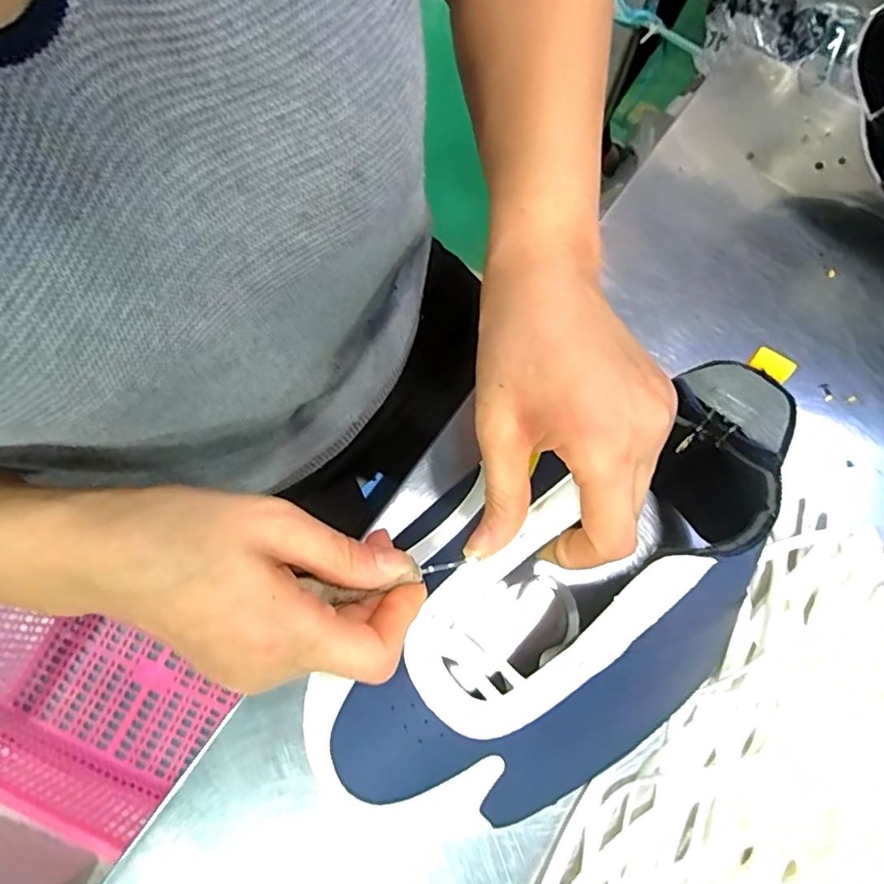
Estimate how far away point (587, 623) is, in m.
0.214
